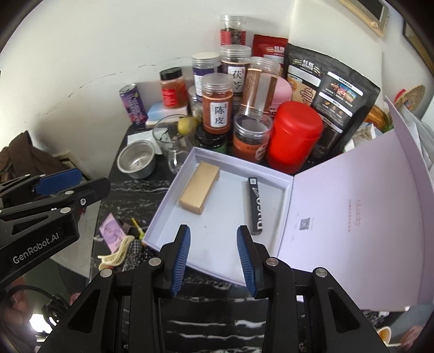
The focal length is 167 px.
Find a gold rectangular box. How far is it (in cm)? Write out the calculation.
Location: (200, 188)
Edges: (188, 181), (209, 191)
Size in the image = √((209 - 188)² + (191 - 181)²) = 23 px
Actual size ≈ 4.7 cm
Distance = focal length × actual size / size in the image = 167 × 4.7 / 23 = 34.1 cm
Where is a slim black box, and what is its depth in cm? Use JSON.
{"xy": [255, 205], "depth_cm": 31.5}
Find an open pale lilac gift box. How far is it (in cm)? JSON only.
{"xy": [217, 244], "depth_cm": 30.6}
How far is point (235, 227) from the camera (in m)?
0.321
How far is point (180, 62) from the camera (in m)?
0.349
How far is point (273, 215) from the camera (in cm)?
32.9
